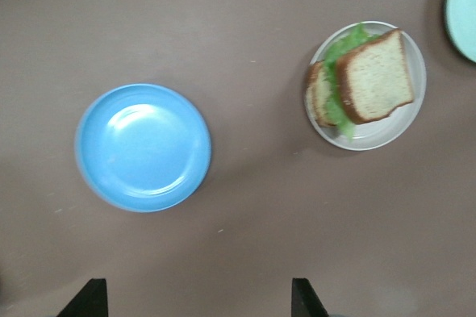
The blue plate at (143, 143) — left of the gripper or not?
yes
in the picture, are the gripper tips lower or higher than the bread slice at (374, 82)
lower
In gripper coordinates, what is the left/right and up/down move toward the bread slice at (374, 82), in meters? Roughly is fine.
right by 0.22, up by 0.15
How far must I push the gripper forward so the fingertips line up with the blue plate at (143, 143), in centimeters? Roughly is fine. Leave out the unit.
33
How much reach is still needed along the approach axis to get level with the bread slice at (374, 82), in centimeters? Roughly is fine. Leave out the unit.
28
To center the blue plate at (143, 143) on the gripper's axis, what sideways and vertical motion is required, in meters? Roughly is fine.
left by 0.11, up by 0.07
